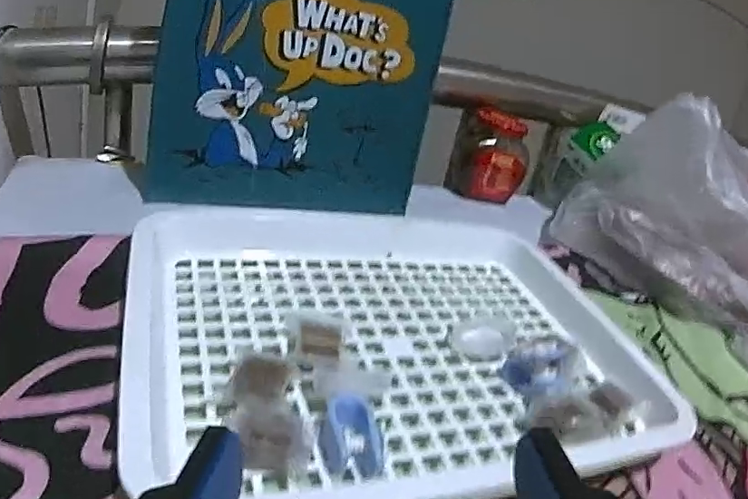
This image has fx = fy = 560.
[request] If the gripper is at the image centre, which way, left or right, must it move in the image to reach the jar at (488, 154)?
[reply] right
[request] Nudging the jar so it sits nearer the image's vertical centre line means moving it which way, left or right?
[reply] left
